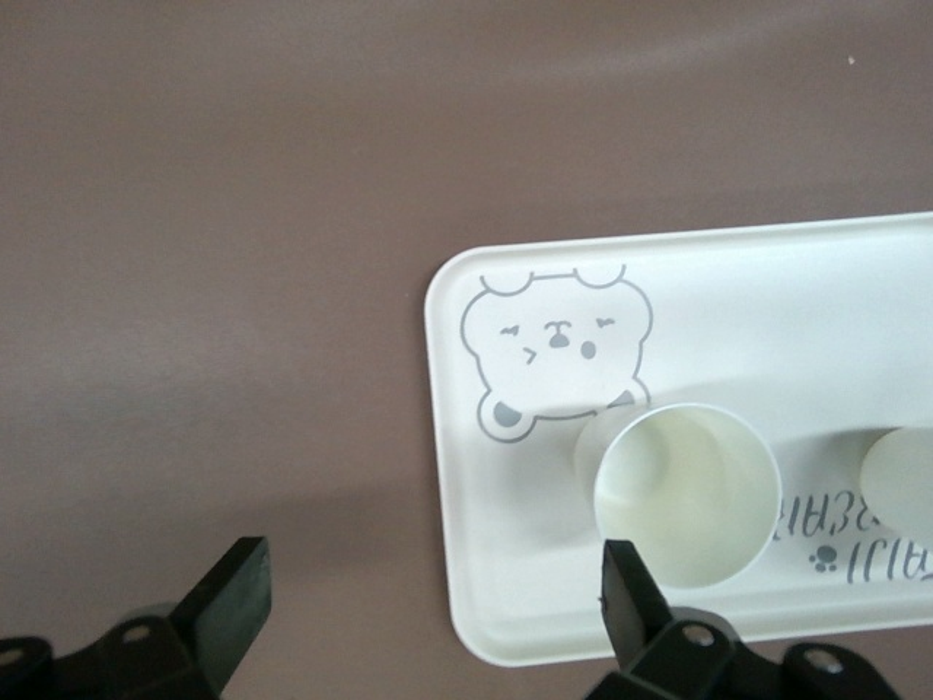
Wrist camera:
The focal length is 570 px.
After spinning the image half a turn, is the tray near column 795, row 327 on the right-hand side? No
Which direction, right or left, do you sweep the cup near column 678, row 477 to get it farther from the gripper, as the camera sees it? Right
